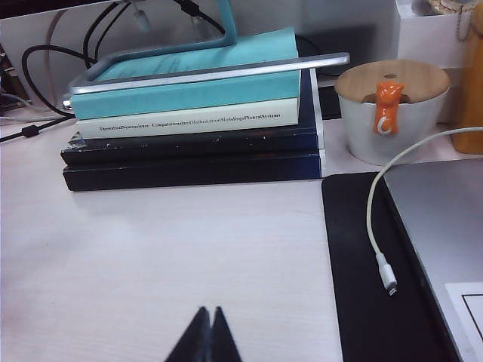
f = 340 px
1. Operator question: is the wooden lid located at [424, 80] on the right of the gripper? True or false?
true
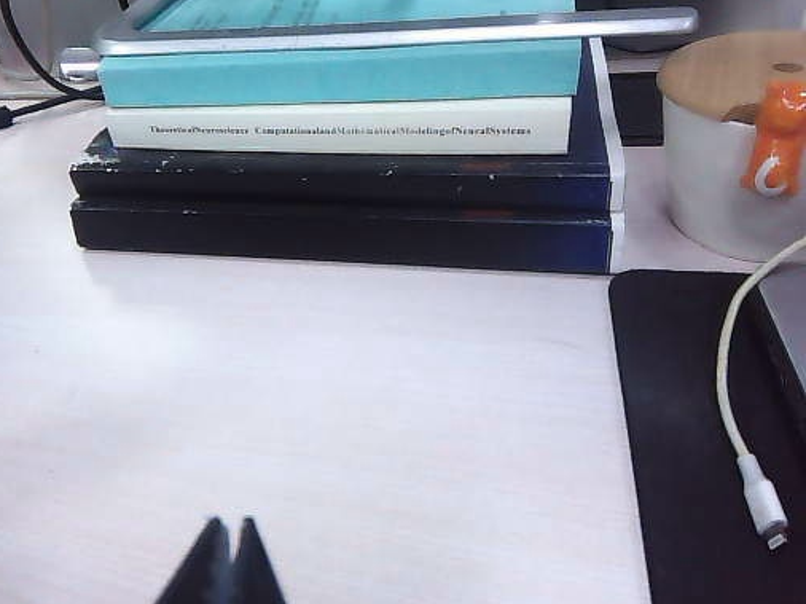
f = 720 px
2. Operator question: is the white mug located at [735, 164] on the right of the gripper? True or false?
true
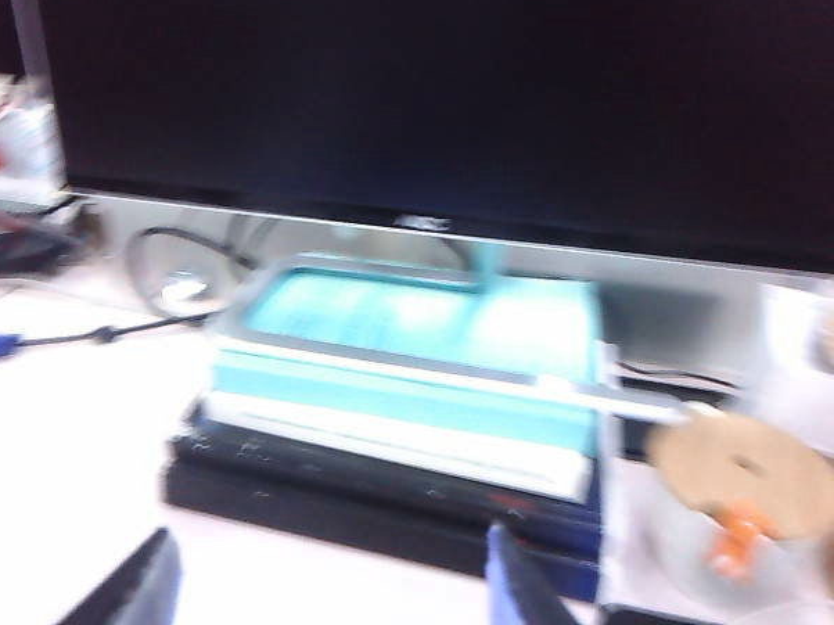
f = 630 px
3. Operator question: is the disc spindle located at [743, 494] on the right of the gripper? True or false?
true
